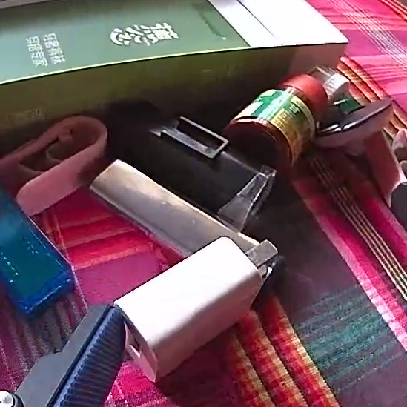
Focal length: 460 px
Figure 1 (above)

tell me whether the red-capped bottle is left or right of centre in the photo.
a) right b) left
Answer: a
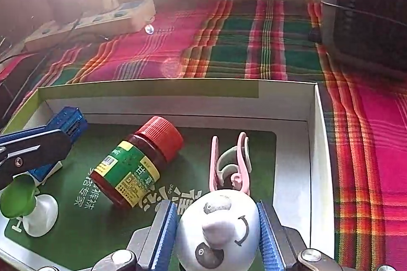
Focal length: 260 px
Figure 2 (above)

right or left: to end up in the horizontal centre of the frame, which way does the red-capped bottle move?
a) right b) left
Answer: a
